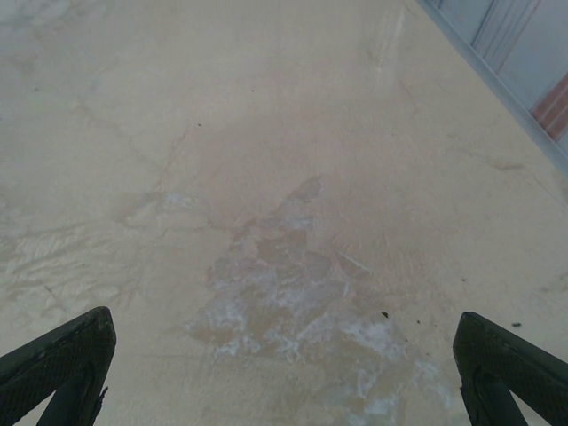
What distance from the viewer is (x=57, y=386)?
0.236 feet

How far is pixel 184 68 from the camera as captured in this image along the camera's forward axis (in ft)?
0.92

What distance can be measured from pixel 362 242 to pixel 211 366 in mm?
102

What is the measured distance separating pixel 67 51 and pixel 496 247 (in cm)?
35.2

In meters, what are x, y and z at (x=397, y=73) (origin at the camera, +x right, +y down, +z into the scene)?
(0.091, -0.108, 0.274)

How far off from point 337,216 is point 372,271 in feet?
0.12

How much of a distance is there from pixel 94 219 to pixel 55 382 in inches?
6.09

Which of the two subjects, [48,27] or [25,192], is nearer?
[25,192]

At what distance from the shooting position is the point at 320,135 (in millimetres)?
241

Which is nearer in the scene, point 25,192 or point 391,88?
point 25,192

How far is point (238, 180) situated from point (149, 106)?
98mm

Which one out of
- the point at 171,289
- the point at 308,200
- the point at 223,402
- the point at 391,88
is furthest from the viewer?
the point at 391,88

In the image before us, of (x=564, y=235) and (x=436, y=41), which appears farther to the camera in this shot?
(x=436, y=41)

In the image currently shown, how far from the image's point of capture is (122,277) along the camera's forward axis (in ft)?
0.62

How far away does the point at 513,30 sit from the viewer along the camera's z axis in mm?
299

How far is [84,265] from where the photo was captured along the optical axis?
0.634ft

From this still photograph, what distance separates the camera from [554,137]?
277 millimetres

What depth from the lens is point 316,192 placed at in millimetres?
216

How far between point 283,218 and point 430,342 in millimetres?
100

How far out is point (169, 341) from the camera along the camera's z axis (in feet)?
0.56

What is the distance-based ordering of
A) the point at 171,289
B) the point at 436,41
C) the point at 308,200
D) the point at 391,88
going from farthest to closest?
the point at 436,41
the point at 391,88
the point at 308,200
the point at 171,289

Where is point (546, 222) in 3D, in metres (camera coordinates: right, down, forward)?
(0.155, 0.007, 0.203)

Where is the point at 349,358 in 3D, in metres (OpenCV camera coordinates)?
(0.032, 0.070, 0.166)
